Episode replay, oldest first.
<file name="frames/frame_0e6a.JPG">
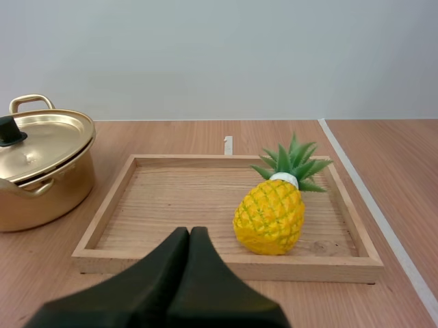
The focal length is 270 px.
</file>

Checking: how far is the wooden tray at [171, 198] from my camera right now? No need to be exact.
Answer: Around 12 inches.
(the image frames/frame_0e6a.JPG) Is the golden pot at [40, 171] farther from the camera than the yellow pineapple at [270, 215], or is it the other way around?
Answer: The golden pot.
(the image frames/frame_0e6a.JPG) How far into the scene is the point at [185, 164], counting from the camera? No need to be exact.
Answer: Around 14 inches.
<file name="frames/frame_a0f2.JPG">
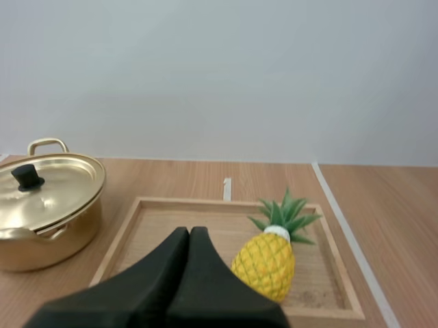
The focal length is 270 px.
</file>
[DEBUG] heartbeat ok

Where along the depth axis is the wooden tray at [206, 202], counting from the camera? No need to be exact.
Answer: Around 15 inches.
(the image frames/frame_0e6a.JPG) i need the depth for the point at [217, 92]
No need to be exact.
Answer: Around 18 inches.
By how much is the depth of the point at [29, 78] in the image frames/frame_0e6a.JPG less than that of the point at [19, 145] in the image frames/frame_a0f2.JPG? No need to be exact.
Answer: 3 inches.
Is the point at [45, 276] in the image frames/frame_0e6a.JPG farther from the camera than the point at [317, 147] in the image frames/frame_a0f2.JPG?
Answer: No.
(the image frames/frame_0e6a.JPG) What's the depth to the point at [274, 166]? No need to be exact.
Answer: Around 12 inches.
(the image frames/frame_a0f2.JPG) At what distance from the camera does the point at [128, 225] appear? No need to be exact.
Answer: Around 13 inches.
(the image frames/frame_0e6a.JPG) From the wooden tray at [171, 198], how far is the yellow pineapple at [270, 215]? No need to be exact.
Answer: Around 5 inches.
